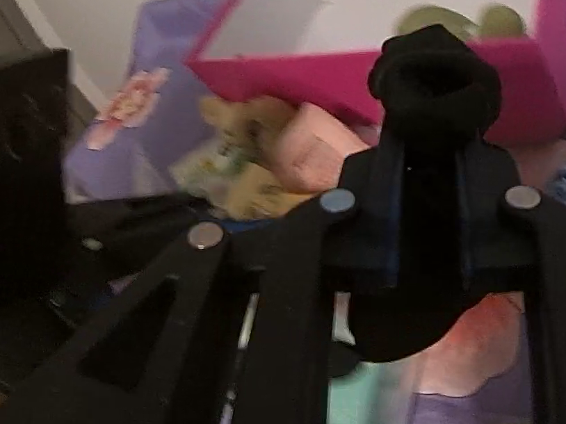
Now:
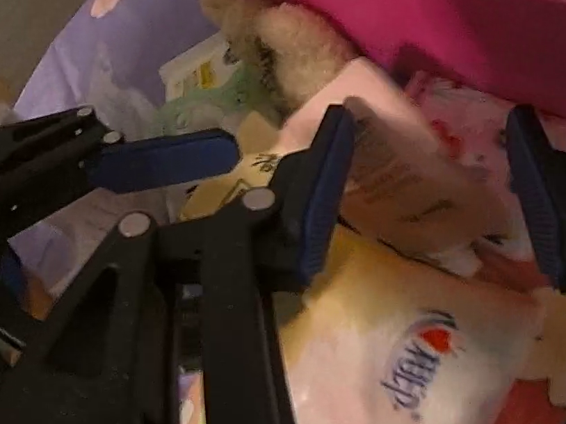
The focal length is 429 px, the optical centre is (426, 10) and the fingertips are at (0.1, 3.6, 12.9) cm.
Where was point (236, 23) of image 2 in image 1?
[232, 119]
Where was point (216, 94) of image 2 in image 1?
[221, 170]
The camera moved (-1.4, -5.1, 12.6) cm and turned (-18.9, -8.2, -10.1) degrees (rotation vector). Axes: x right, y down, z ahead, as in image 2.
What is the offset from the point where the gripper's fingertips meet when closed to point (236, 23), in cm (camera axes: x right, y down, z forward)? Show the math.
In image 1: (232, 119)
Lens distortion: too large to triangulate
Estimated depth ≈ 19.9 cm
Right of the camera ≈ -9.5 cm
Down from the camera ≈ 0.7 cm
Offset = (right, down, depth) - fingertips = (-9.5, 0.7, 19.9) - (0.1, 3.6, 12.9) = (-9.6, -2.9, 7.0) cm
Is that point where the fingertips would close? no
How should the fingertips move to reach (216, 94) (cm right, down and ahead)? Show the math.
In image 1: (221, 170)
Lens distortion: too large to triangulate
Estimated depth ≈ 21.7 cm
Right of the camera ≈ -11.8 cm
Down from the camera ≈ 4.7 cm
Offset = (right, down, depth) - fingertips = (-11.8, 4.7, 21.7) - (0.1, 3.6, 12.9) = (-11.9, 1.1, 8.8) cm
Is that point where the fingertips would close? no
